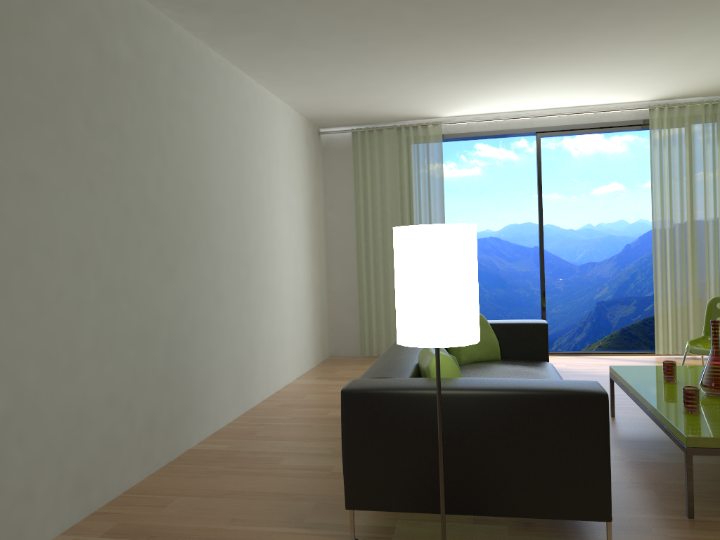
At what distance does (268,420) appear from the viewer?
446cm

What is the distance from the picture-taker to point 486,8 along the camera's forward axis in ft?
12.5

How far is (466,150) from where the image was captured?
12911 mm

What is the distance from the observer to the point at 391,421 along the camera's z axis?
7.94 feet

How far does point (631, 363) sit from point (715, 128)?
2527mm

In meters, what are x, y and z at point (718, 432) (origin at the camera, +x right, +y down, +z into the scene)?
(1.52, 0.69, 2.65)

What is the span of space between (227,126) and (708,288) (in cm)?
498

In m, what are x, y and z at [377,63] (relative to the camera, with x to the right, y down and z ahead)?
(0.14, -1.59, 4.82)

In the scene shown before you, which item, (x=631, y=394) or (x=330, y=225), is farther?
(x=330, y=225)

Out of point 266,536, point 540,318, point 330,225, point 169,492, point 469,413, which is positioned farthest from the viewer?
point 540,318

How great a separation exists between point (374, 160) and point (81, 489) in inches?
193

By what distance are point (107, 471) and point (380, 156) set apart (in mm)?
4786

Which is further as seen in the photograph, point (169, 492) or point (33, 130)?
point (169, 492)

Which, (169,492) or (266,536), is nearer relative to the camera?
(266,536)

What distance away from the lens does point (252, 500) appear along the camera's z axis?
2.98 meters

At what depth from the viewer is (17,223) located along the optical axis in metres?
2.50

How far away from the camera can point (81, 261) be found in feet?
9.47

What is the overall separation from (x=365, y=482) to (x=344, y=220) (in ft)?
16.3

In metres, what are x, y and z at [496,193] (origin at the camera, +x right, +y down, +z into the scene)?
(2.81, -1.57, 12.87)

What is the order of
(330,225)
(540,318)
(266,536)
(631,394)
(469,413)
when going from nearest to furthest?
1. (469,413)
2. (266,536)
3. (631,394)
4. (330,225)
5. (540,318)

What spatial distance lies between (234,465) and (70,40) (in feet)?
7.65

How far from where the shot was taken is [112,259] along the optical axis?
3.13 metres

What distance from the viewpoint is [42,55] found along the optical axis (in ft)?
8.77
